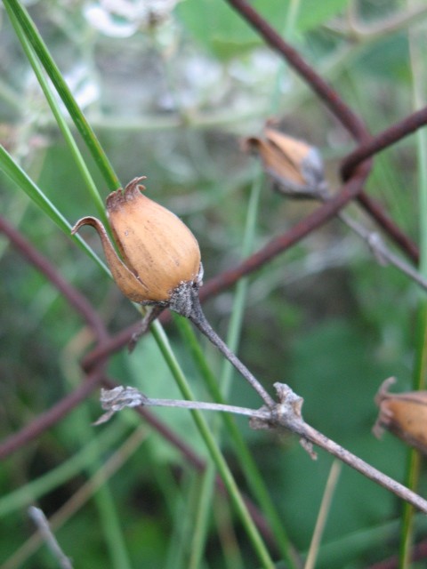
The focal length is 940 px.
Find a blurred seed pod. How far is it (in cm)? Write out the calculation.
Location: (290, 164)
Opposite edges: (253, 136), (326, 196)
Apparent size = sqrt((326 - 253)**2 + (196 - 136)**2) = 94 px
True size ~ 1.4 cm
Depth = focal length * true size / apparent size = 940 * 1.4 / 94 = 14.0 cm
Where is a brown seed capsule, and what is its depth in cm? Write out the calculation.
Location: (147, 246)
Opposite edges: (110, 194), (175, 289)
Apparent size = sqrt((175 - 110)**2 + (289 - 194)**2) = 115 px
True size ~ 1.2 cm
Depth = focal length * true size / apparent size = 940 * 1.2 / 115 = 9.8 cm
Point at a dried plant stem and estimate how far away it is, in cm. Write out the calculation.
Location: (224, 348)
Opposite edges: (191, 292), (272, 407)
Apparent size = sqrt((272 - 191)**2 + (407 - 292)**2) = 141 px
True size ~ 1.4 cm
Depth = focal length * true size / apparent size = 940 * 1.4 / 141 = 9.3 cm
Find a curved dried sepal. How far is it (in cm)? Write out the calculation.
Location: (116, 263)
Opposite edges: (84, 217), (143, 301)
Apparent size = sqrt((143 - 84)**2 + (301 - 217)**2) = 103 px
True size ~ 1.0 cm
Depth = focal length * true size / apparent size = 940 * 1.0 / 103 = 9.1 cm
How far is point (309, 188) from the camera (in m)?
0.143
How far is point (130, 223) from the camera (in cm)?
9.4
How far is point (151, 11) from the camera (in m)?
0.188
